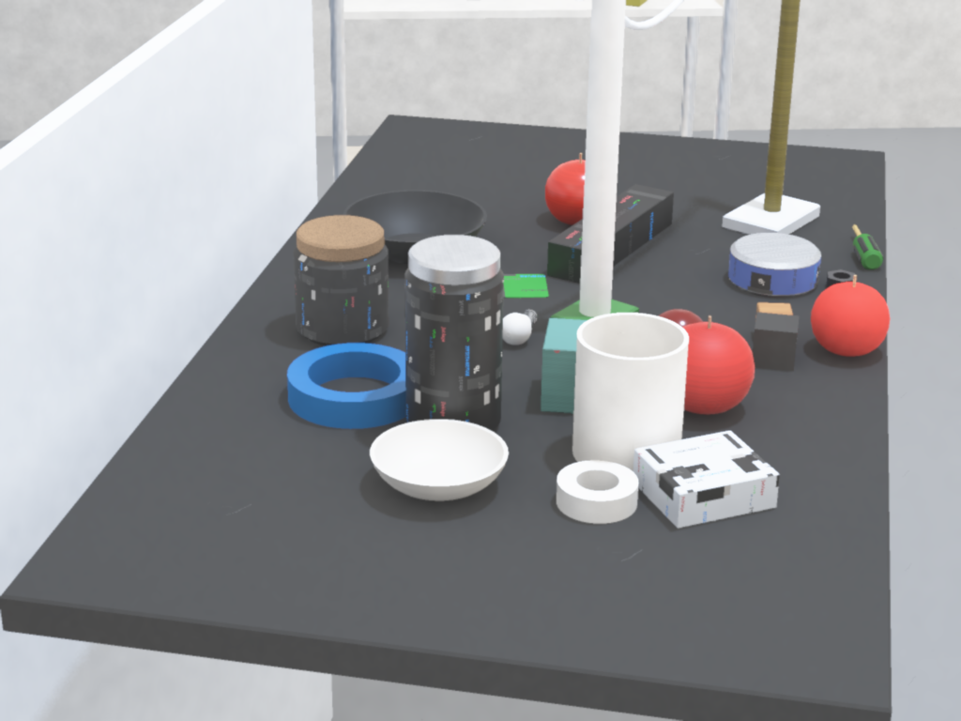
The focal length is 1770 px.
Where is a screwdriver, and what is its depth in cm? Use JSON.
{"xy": [867, 251], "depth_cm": 171.1}
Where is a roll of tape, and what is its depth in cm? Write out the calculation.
Pixel: (597, 492)
Edge pixels: (556, 492), (637, 492)
Size in the image = 637 - 556 = 81 px
True size ≈ 5.9 cm
Depth = focal length * true size / size in the image = 1770 * 5.9 / 81 = 128.9 cm
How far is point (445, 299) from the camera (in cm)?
133.4
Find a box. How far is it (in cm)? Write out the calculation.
Pixel: (705, 479)
Edge pixels: (642, 491), (770, 466)
Size in the image = sqrt((770 - 642)^2 + (491 - 466)^2) = 130 px
True size ≈ 9.6 cm
Depth = focal length * true size / size in the image = 1770 * 9.6 / 130 = 130.7 cm
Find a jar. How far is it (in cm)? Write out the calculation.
Pixel: (454, 330)
Edge pixels: (454, 235), (454, 420)
Size in the image = 420 - 235 = 185 px
True size ≈ 14.3 cm
Depth = focal length * true size / size in the image = 1770 * 14.3 / 185 = 136.8 cm
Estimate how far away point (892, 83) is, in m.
4.98
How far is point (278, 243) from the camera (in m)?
2.07
